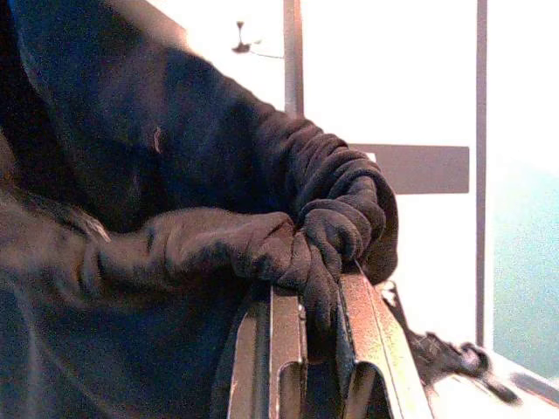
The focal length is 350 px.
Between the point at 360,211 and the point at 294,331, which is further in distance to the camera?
the point at 360,211

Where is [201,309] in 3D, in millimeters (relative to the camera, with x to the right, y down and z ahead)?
(-21, 28, 94)

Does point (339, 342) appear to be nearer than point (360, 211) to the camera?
Yes

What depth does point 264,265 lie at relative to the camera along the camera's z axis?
0.08 metres

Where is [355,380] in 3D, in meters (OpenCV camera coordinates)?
(0.014, 0.033, 0.066)

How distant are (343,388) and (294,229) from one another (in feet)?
0.14

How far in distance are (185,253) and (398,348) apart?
5.1cm

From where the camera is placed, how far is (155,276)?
0.09 metres

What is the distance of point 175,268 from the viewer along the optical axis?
85 millimetres

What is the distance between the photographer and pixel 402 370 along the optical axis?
0.207ft

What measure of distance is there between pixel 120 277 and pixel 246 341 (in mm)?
40

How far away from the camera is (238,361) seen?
6.7cm

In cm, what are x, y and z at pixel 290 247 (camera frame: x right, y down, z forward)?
(0.3, 1.1, 8.6)

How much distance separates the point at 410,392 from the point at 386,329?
0.040 feet

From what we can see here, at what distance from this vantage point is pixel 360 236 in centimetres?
9.3

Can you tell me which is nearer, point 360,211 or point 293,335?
point 293,335

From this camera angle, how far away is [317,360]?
0.08 meters

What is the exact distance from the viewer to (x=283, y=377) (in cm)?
6.4

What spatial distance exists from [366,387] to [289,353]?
1.6 cm

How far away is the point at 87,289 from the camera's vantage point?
0.291ft
